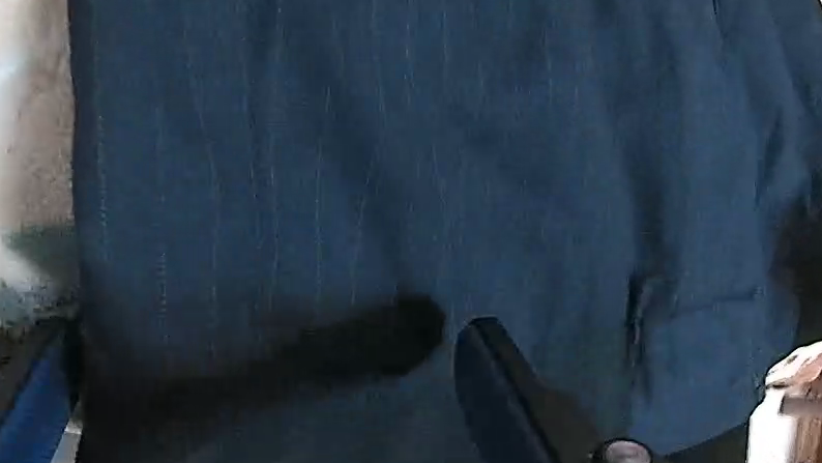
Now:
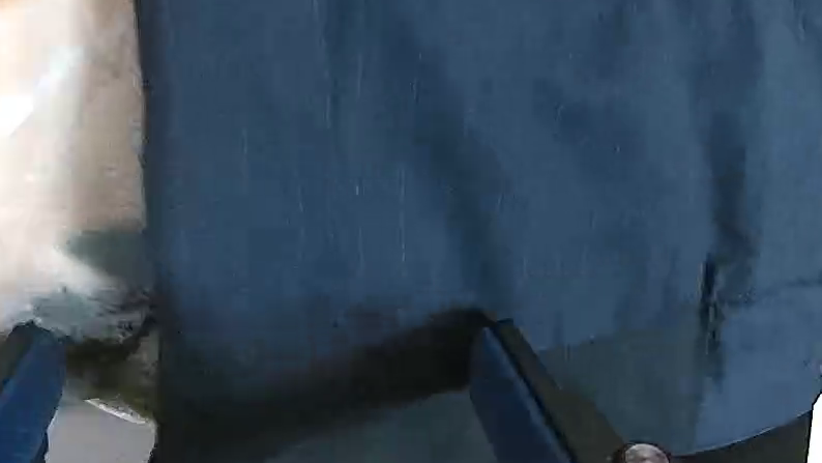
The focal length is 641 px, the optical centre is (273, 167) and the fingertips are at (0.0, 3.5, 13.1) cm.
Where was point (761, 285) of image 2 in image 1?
[687, 299]
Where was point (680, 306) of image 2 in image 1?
[603, 318]
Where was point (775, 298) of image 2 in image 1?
[704, 312]
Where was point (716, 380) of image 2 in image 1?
[644, 394]
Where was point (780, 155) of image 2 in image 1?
[704, 173]
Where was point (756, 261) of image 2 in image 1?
[681, 275]
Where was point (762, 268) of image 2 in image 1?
[687, 282]
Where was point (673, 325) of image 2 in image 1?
[596, 337]
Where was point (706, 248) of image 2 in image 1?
[629, 261]
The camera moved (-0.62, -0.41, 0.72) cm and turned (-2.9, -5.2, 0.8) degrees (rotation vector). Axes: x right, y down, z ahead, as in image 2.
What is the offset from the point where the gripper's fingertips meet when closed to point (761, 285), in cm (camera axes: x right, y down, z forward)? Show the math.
In image 1: (687, 299)
Lens distortion: too large to triangulate
Depth by eye ≈ 14.4 cm
Right of the camera ≈ 14.2 cm
Down from the camera ≈ 3.4 cm
From the fingertips = (right, down, depth) − fingertips = (14.2, 3.4, 14.4) − (0.0, 3.5, 13.1) = (14.2, -0.1, 1.3) cm
Between the fingers? no
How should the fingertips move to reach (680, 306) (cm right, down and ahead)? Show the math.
In image 1: (603, 318)
Lens distortion: too large to triangulate
Depth by eye ≈ 13.8 cm
Right of the camera ≈ 10.5 cm
Down from the camera ≈ 3.6 cm
From the fingertips = (right, down, depth) − fingertips = (10.5, 3.6, 13.8) − (0.0, 3.5, 13.1) = (10.5, 0.1, 0.7) cm
Between the fingers? no
